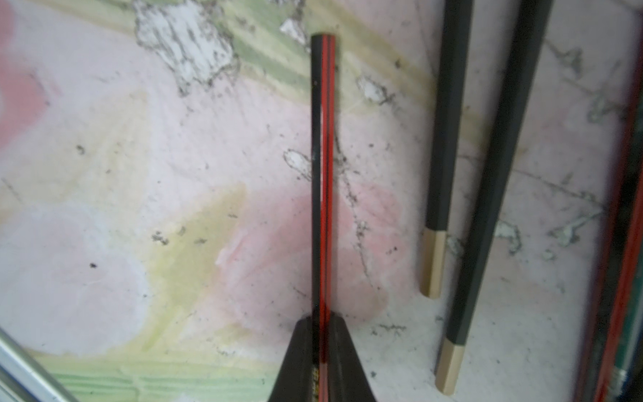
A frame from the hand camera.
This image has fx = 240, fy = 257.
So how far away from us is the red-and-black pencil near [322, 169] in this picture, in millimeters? approximately 77 millimeters
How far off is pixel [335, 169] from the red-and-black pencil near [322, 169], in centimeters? approximately 0.5 centimeters
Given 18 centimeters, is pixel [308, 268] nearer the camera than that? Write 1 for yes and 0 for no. 1
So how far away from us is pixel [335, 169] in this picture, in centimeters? approximately 8.0 centimeters
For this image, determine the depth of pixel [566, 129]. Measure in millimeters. approximately 77 millimeters
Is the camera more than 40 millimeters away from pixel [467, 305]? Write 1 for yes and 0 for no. 1
